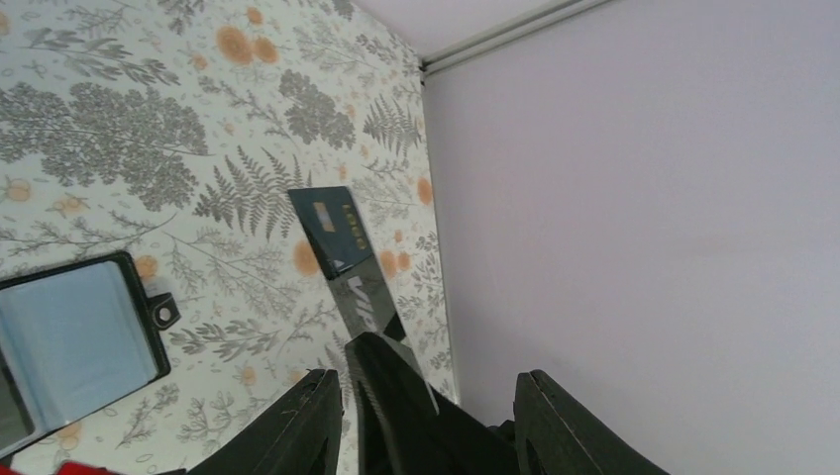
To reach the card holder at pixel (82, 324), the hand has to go left.
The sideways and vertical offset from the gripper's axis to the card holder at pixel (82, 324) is 23.8 cm left and 10.7 cm down.
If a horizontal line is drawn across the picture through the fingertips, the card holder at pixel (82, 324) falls above it.
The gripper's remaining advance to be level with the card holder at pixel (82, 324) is 16.4 cm.
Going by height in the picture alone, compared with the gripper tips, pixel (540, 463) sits lower.
